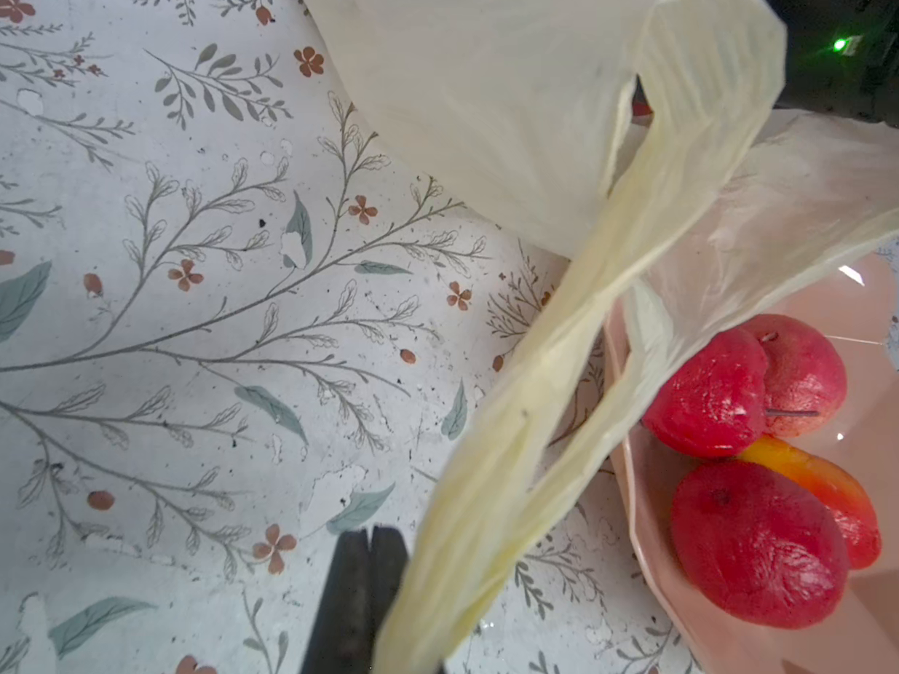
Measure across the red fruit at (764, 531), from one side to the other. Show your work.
Actual size ≈ 5.7 cm
Edge pixels: (725, 611), (790, 480)
Size in the image = √((790 − 725)² + (611 − 480)²) = 146 px
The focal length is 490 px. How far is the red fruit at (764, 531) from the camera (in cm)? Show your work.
Distance from the camera = focal length × actual size / size in the image = 490 × 5.7 / 146 = 19.1 cm
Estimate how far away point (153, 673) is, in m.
0.158
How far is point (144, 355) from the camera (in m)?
0.185
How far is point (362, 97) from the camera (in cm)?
23.9
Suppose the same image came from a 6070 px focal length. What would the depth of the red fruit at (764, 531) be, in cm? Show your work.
Distance from the camera = focal length × actual size / size in the image = 6070 × 5.7 / 146 = 237.0 cm
